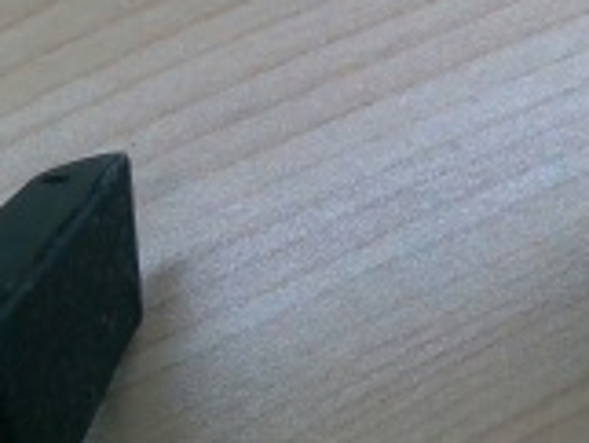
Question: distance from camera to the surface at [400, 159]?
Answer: about 119 millimeters

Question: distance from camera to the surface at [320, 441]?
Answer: about 104 millimeters

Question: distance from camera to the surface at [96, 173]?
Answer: about 87 millimeters

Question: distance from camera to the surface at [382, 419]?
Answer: about 105 millimeters

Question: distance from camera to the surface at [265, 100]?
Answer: about 124 millimeters

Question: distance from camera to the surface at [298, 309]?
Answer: about 111 millimeters

